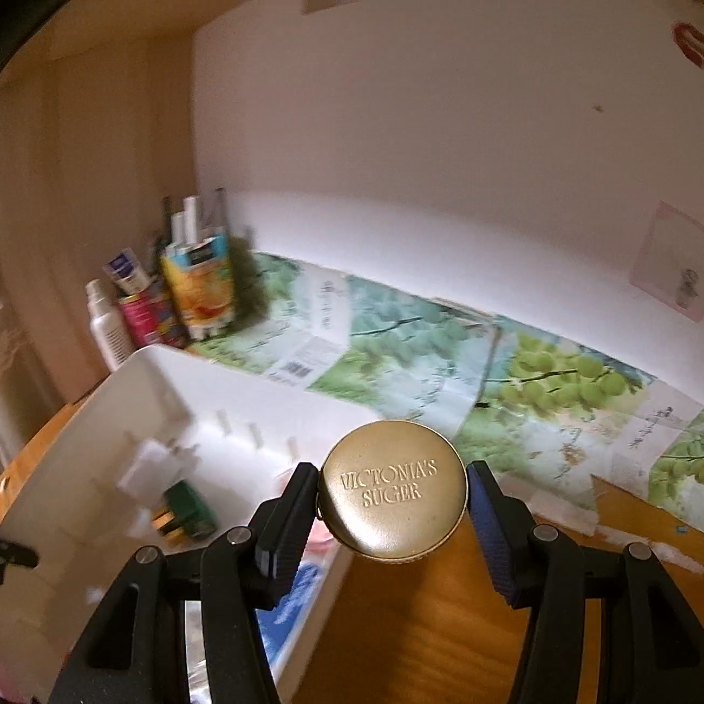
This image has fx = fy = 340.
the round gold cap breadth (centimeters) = 5
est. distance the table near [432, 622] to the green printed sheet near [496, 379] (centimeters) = 24
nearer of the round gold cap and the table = round gold cap
